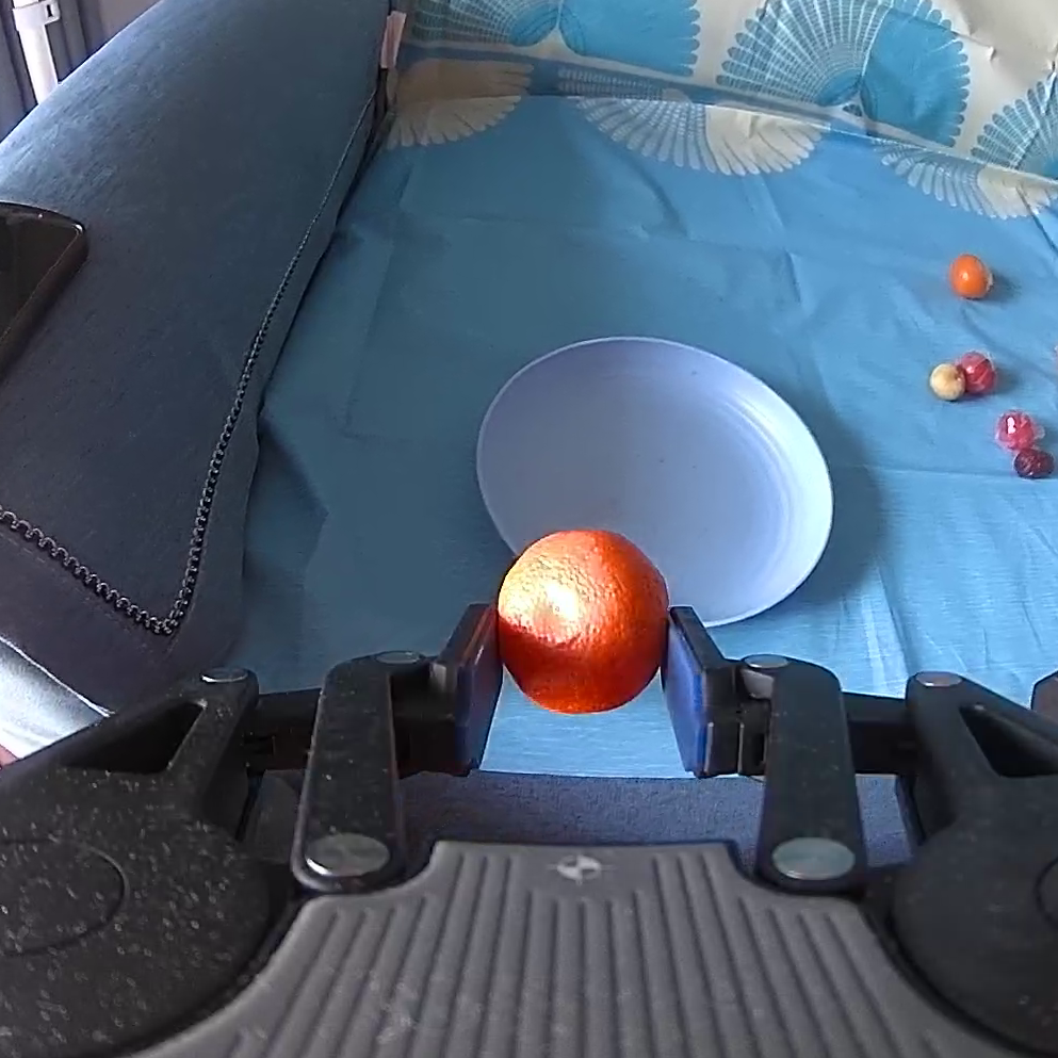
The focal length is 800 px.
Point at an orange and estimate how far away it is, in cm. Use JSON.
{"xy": [582, 607], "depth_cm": 13.7}
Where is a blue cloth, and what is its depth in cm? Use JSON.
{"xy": [510, 242], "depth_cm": 57.9}
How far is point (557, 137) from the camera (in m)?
0.68
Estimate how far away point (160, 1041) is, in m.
0.04
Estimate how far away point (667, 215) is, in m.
0.62
